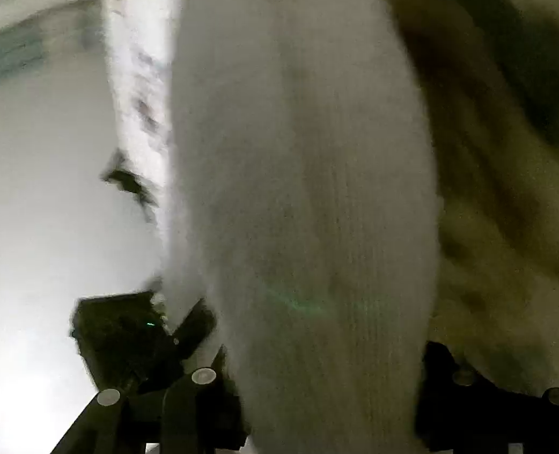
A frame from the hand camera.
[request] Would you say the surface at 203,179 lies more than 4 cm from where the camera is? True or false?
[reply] True
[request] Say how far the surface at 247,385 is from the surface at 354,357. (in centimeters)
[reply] 2.7 cm
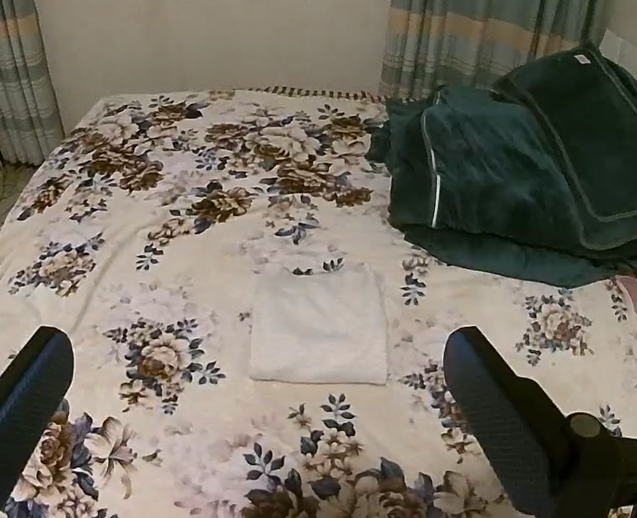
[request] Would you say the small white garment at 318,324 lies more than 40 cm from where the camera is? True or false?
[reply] True
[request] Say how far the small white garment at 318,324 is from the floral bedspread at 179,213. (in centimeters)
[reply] 50.1 cm
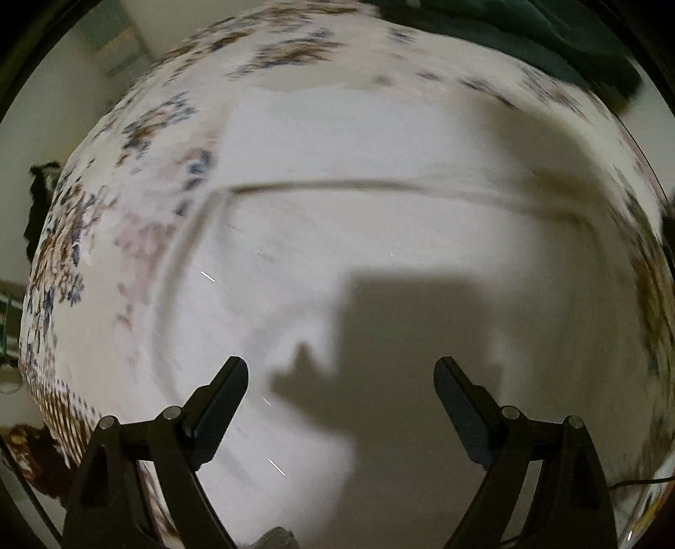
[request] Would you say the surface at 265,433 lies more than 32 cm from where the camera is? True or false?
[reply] False
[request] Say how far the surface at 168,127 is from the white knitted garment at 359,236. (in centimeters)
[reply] 43.1 cm
